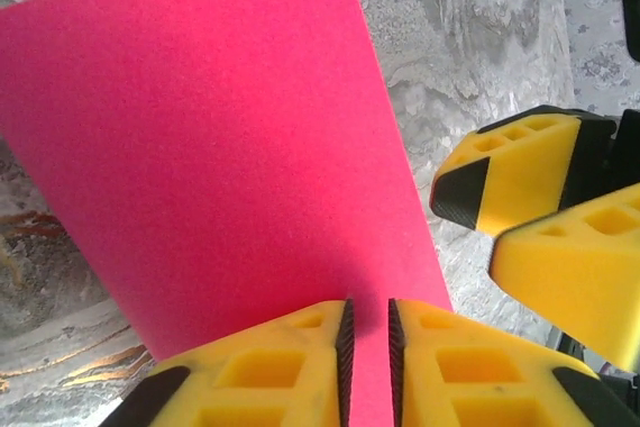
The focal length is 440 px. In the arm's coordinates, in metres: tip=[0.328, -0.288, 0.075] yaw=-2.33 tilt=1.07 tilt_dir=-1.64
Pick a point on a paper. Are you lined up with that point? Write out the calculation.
Paper: pixel (215, 136)
Where the gripper would land if lowered vertically: (350, 320)
Error right in the image ≈ -0.032 m
Error up in the image ≈ 0.036 m
Image right, in the arm's axes = (cos(yaw), sin(yaw)) = (cos(-2.33), sin(-2.33)) = (-0.688, -0.725)
Image up, in the arm's axes = (-sin(yaw), cos(yaw)) = (0.725, -0.688)
Move = error right · image right + error up · image up = -0.032 · (-0.688, -0.725) + 0.036 · (0.725, -0.688) = (0.048, -0.002) m
Target = tip + move = (0.328, -0.288) + (0.048, -0.002) = (0.376, -0.290) m
Distance to move = √(0.048² + (-0.002)²) = 0.048 m
Lined up (within 0.02 m)? 0.048 ≥ 0.02, so no
